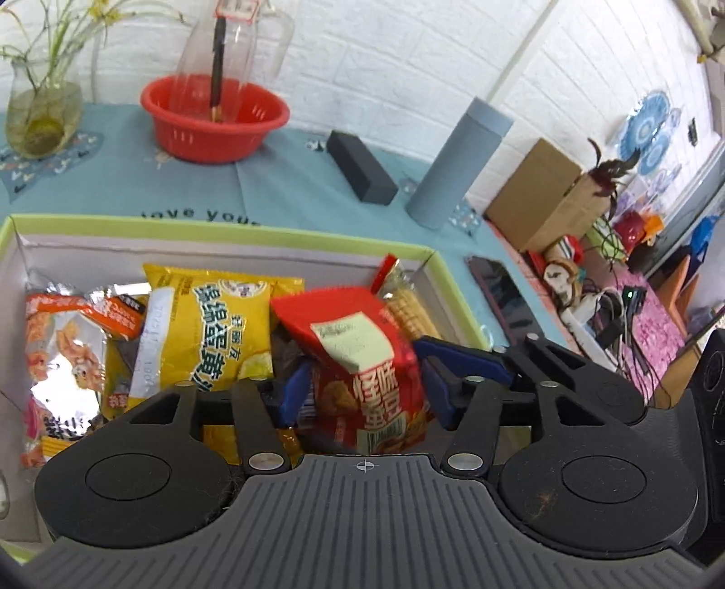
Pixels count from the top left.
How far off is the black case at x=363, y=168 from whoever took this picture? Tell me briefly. Estimated at 42.7cm.
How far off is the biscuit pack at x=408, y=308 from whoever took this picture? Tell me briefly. Estimated at 21.8cm.
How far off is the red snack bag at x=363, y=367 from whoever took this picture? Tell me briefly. Estimated at 13.1cm.
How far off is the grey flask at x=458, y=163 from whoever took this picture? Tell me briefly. Estimated at 39.5cm.
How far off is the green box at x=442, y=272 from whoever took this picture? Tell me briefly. Estimated at 22.8cm.
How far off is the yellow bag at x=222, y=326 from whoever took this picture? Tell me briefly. Estimated at 14.0cm.
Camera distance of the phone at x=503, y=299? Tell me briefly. Approximately 40.9cm.
